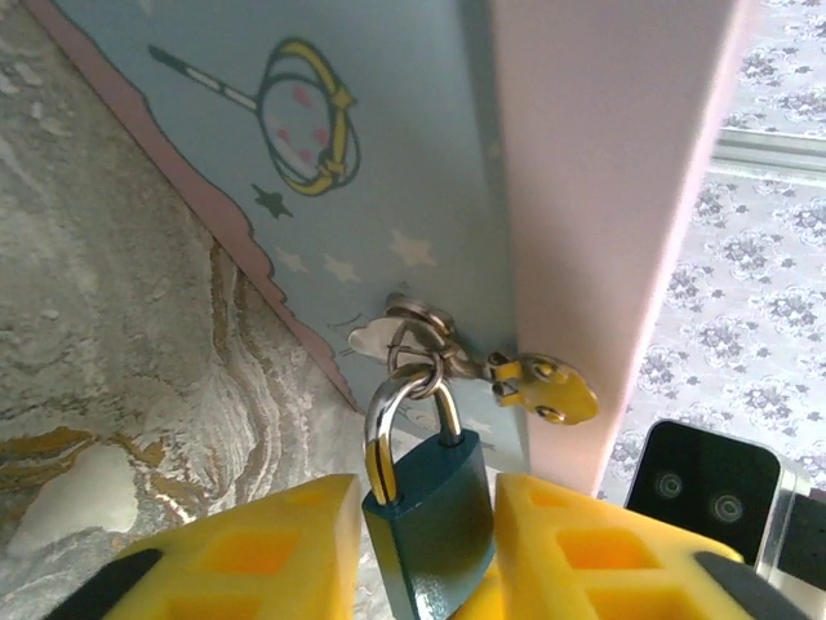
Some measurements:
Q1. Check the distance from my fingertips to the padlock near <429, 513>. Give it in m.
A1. 0.010 m

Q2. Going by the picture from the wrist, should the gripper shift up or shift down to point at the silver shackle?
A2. up

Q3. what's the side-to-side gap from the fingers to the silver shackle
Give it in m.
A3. left: 0.003 m

